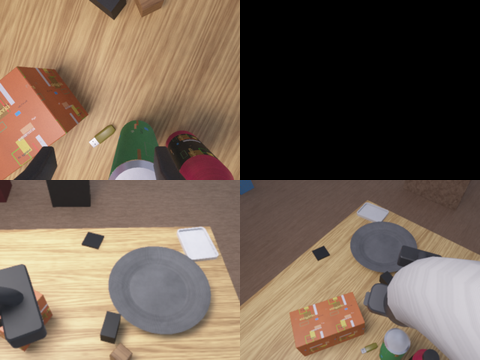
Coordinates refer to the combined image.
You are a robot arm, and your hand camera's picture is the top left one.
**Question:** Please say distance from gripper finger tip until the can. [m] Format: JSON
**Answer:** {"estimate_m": 0.052}

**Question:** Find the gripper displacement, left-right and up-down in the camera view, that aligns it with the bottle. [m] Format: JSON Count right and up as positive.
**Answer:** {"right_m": 0.086, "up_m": -0.053}

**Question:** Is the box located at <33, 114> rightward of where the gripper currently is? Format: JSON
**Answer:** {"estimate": false}

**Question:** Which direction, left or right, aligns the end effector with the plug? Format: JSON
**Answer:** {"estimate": "left"}

